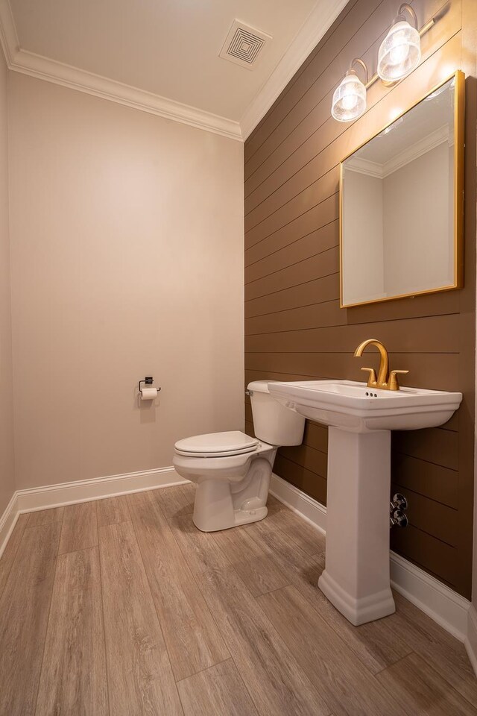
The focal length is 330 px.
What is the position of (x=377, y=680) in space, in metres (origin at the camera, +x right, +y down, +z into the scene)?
(0.41, 0.96, 0.98)

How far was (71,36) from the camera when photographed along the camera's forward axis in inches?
74.2

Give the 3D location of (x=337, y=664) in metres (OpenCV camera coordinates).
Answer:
(0.31, 0.96, 1.03)

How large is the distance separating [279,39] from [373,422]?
7.34 ft

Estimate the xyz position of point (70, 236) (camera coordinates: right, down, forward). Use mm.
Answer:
(-1084, -786, 2133)

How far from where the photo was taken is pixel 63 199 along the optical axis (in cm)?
211

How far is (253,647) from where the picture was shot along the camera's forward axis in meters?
1.10

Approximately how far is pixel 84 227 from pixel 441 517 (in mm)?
2463

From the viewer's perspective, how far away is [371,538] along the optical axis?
1.20 m

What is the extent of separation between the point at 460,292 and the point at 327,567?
1.16 meters

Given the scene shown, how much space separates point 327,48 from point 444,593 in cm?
255

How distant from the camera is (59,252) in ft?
6.92

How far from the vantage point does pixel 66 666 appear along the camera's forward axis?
1.04 metres

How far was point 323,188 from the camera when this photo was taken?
1780 millimetres

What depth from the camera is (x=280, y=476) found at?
7.33 feet

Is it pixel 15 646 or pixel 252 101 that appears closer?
pixel 15 646

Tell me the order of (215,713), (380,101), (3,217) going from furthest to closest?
(3,217) → (380,101) → (215,713)

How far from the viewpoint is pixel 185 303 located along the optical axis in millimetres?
2484

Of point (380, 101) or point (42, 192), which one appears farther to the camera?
point (42, 192)

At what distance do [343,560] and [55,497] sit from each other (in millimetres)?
1789

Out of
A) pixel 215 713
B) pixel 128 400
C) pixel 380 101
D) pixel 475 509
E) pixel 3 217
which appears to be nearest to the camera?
pixel 215 713

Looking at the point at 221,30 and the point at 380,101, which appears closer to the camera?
the point at 380,101

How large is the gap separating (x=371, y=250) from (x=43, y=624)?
6.50ft
